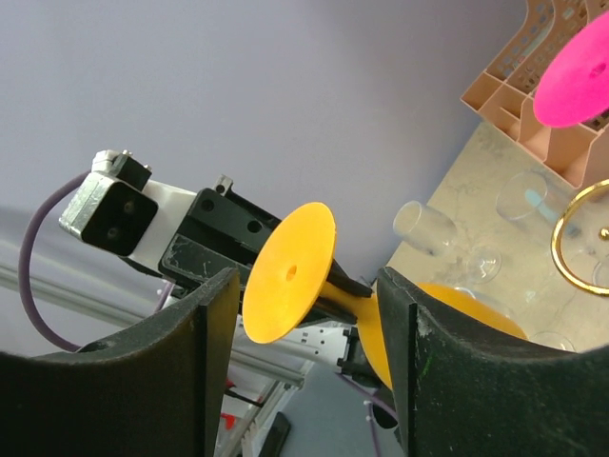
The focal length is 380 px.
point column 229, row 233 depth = 23.3 cm
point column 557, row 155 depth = 55.4 cm
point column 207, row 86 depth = 71.4 cm
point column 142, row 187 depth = 23.6 cm
